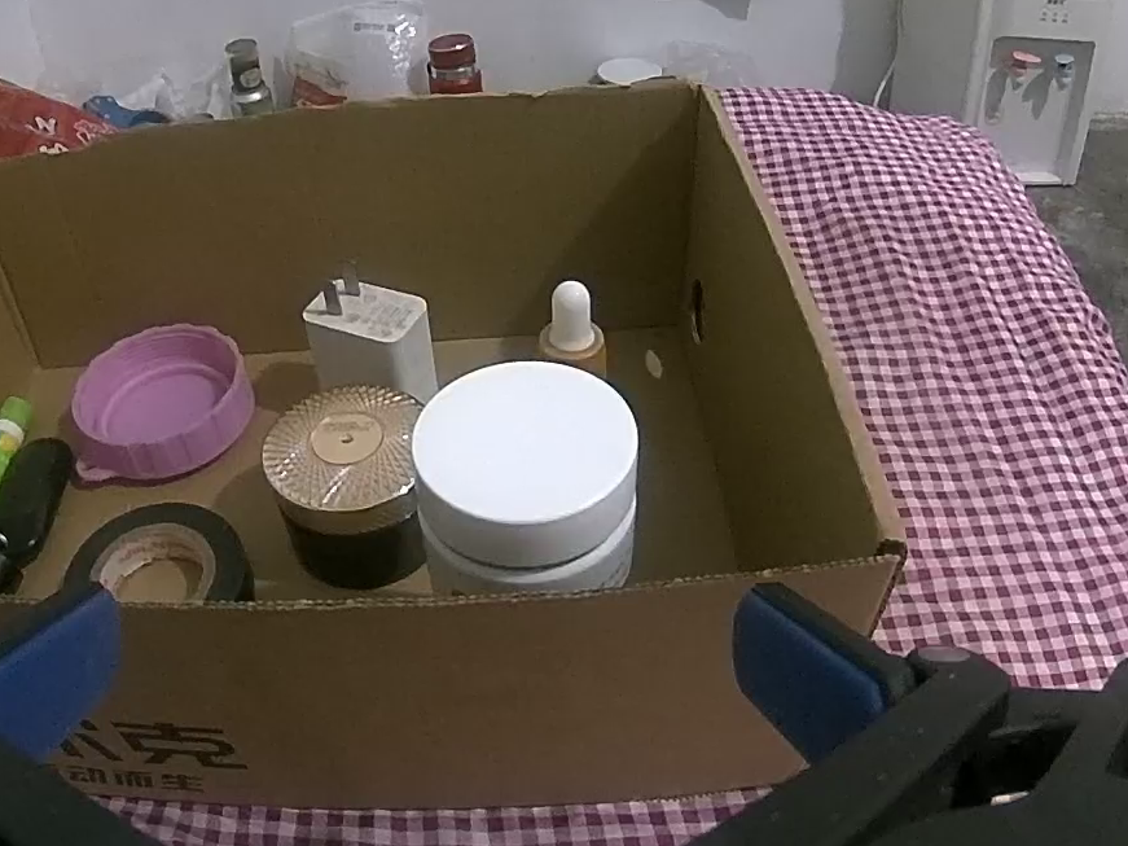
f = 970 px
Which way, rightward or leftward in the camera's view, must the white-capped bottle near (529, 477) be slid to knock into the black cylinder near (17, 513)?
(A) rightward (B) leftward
B
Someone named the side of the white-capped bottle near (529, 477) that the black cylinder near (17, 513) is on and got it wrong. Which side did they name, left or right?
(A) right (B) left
A
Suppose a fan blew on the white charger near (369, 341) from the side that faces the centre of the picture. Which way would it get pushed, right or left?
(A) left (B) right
A
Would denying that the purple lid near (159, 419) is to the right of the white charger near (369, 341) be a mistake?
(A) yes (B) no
B
